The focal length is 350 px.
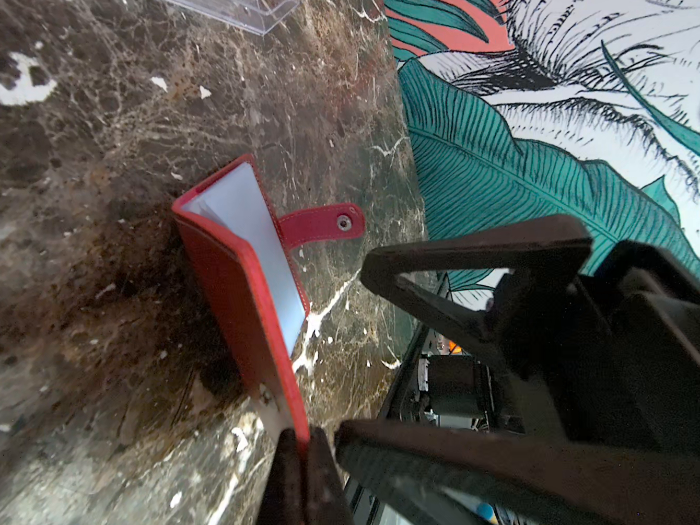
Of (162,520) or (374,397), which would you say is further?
(374,397)

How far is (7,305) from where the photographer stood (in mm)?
89

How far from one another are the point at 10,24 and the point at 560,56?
66.8 cm

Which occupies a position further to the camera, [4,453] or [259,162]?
[259,162]

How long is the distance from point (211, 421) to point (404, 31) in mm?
670

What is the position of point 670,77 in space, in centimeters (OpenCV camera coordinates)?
(42.9, -23.7, 53.5)

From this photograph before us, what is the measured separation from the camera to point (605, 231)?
612 millimetres

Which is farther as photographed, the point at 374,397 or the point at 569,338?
the point at 374,397

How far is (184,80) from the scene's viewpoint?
159 mm

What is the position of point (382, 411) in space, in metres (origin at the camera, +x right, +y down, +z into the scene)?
(0.027, 0.128, 0.339)

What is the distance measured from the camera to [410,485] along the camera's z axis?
3.67 inches

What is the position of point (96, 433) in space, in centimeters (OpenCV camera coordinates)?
(-8.4, 5.3, 10.8)

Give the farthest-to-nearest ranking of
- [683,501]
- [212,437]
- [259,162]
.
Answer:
1. [259,162]
2. [212,437]
3. [683,501]

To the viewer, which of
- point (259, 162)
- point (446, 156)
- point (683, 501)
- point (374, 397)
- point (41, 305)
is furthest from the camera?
point (446, 156)

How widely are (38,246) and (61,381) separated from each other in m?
0.04

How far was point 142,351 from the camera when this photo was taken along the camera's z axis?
12.5 centimetres

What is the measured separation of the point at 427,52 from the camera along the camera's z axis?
0.62 meters

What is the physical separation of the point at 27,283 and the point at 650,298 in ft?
0.59

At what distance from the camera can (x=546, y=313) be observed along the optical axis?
0.15m

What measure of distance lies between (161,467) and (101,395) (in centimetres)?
3.8

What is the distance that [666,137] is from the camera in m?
0.56

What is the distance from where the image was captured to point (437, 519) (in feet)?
0.31

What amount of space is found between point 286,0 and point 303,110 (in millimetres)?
81
